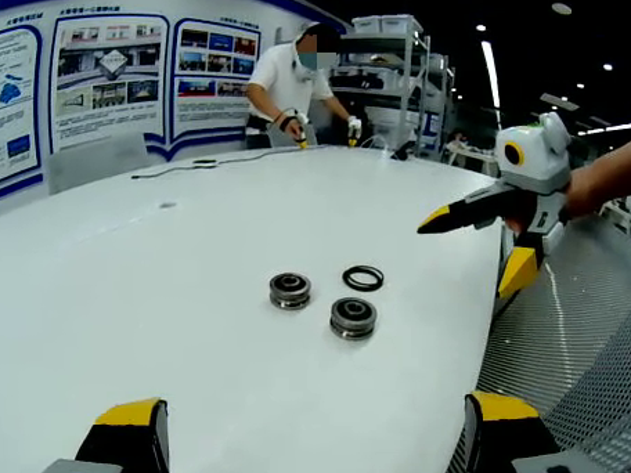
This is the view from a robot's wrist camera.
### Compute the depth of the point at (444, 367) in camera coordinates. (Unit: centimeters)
21

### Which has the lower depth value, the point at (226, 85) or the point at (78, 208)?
point at (78, 208)

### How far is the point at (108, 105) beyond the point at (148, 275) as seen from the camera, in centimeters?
126

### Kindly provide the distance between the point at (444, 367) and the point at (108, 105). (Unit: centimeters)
236

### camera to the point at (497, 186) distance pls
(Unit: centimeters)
30

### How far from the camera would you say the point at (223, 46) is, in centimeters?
214

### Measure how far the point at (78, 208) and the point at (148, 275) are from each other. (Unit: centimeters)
48

